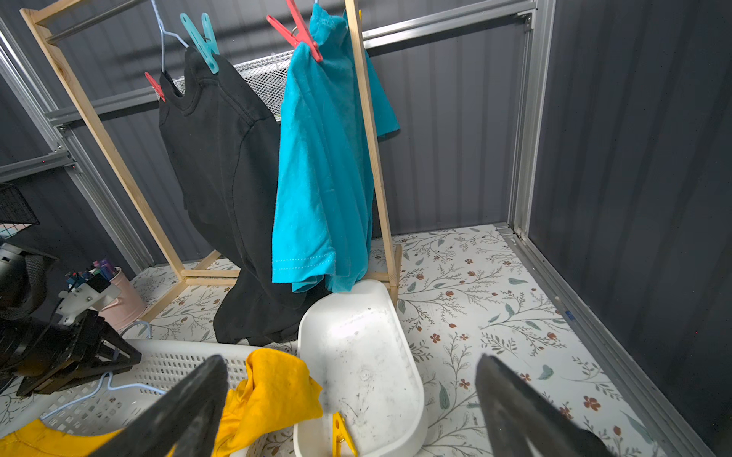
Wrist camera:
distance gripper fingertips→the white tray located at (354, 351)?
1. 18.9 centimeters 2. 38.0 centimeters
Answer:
2
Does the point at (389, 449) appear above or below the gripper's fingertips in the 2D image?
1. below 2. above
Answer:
1
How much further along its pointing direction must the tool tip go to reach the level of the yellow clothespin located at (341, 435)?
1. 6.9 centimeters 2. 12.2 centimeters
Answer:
2
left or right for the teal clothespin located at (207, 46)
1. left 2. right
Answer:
1
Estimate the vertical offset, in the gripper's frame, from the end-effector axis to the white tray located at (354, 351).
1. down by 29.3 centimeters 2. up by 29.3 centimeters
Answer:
1
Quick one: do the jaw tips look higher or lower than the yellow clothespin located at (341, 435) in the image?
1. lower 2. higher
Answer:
2
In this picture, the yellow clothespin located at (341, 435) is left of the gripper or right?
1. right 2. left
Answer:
2
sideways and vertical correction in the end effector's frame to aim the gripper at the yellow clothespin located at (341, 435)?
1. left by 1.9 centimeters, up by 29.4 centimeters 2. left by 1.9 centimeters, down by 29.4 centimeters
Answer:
2
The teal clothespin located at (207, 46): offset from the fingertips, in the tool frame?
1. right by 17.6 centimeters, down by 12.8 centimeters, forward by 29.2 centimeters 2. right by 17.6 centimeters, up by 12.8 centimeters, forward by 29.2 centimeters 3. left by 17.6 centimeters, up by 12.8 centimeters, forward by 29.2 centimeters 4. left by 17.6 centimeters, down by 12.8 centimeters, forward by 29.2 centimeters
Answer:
3
